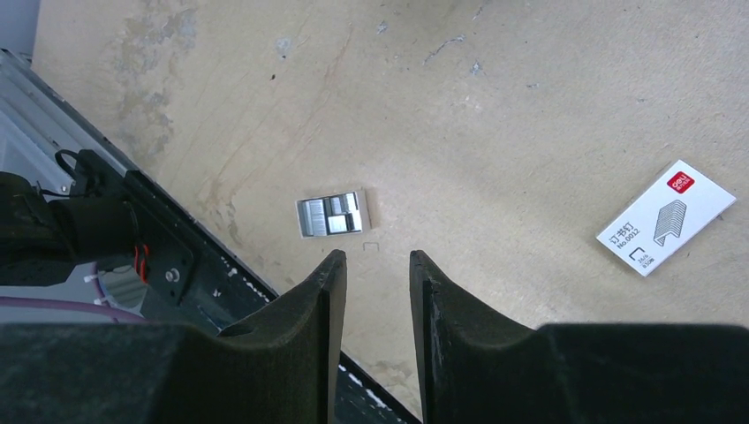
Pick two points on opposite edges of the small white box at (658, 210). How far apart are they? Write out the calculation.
True span ≈ 3.1 cm
Edge pixels: (643, 194), (687, 240)
Apparent span = √((687 - 643)² + (240 - 194)²) = 64 px
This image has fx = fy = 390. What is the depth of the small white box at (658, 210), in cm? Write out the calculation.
Depth = focal length · true span / apparent span = 390 · 3.1 / 64 = 18.9 cm
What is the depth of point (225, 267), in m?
0.35
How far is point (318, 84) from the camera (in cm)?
28.5
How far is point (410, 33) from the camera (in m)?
0.25
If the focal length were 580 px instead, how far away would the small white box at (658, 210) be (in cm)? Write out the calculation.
Depth = focal length · true span / apparent span = 580 · 3.1 / 64 = 28.1 cm
